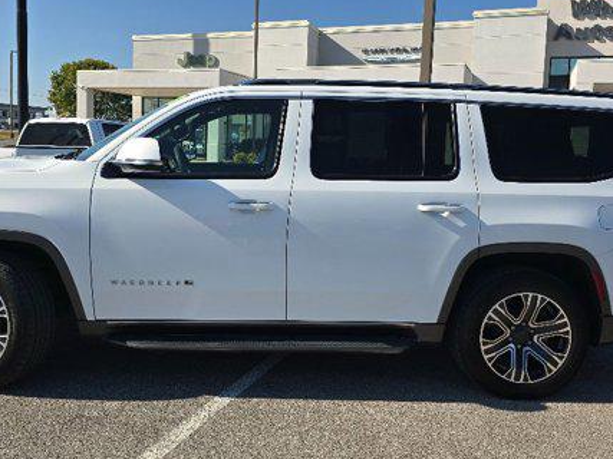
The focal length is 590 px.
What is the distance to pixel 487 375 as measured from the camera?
376 centimetres

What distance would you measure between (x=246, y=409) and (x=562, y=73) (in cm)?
3466

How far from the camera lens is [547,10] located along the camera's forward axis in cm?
3269

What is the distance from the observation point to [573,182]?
12.0 ft

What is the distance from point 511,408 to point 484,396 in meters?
0.19

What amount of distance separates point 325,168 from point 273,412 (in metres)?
1.45

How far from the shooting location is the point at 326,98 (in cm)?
358

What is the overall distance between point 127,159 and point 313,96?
119 cm

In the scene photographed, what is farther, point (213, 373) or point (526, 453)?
point (213, 373)

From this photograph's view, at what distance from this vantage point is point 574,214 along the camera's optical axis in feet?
11.8

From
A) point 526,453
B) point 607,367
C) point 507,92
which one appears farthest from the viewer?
point 607,367

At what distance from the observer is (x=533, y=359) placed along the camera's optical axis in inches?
149

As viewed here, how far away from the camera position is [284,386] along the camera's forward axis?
12.6 feet

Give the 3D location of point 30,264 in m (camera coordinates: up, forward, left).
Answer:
(-0.21, 3.50, 1.67)

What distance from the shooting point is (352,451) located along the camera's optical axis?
10.2 ft

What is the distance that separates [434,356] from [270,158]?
6.76ft

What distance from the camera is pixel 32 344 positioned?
348 centimetres

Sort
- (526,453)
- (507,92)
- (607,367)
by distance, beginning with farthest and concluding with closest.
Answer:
(607,367) → (507,92) → (526,453)

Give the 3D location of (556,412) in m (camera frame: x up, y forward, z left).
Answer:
(-1.08, 3.67, -1.48)

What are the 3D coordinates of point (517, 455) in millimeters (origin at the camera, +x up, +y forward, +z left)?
(-1147, 3163, -1071)

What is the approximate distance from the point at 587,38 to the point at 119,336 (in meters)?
35.9

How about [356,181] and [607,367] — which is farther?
[607,367]
